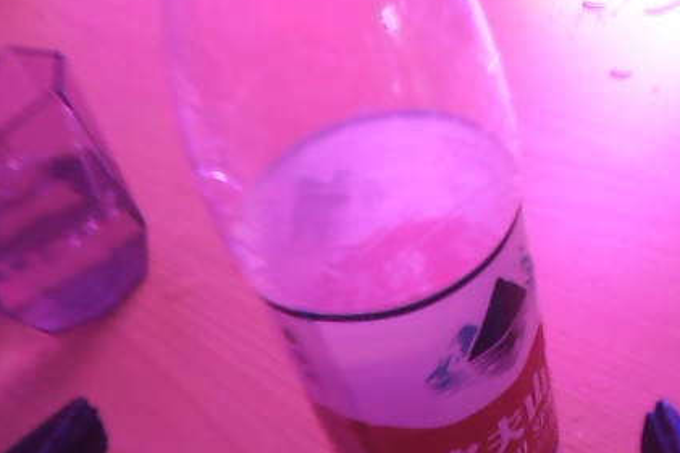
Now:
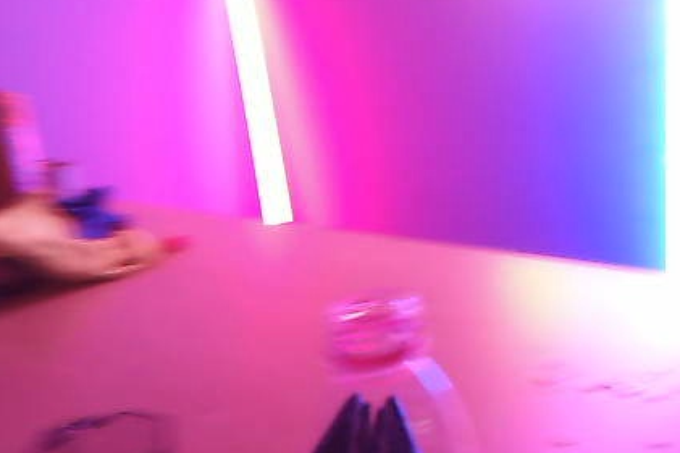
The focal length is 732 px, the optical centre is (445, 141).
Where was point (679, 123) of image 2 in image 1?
out of view
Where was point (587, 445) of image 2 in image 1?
[649, 75]
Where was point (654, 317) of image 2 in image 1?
out of view
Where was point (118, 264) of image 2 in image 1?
out of view
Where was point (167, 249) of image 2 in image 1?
out of view
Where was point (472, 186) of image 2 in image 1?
out of view
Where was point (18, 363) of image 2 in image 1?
out of view
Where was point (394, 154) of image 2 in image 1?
out of view
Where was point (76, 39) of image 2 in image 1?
out of view
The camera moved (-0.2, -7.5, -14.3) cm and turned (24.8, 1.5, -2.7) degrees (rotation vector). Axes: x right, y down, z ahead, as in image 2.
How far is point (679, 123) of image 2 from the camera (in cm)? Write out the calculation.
Same point in image 1: out of view, so can't triangulate
Estimated depth ≈ 190.8 cm
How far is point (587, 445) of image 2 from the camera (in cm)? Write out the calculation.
Same point in image 1: (649, 75)
Lens distortion: small
Without the rotation = (649, 75) rotated by (-24.8, -1.5, 2.7) degrees = (635, 412)
Disparity in x = 635 − 587 = 48 px
Pixels from centre = 635 − 445 = 190 px
Depth = (focal length × move right − pixels from centre × move ahead) ÷ disparity = (732 × (-0.2) − 190 × (-14.3)) ÷ 48 = (-146.4 − (-2717)) ÷ 48 = 2570.6 ÷ 48 = 53.6 cm
